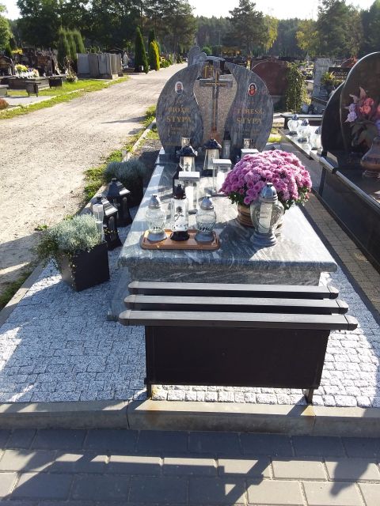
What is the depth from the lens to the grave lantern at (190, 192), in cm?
261.9
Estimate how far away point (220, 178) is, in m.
2.924
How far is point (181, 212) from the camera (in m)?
2.176
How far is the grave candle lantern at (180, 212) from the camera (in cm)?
223.0
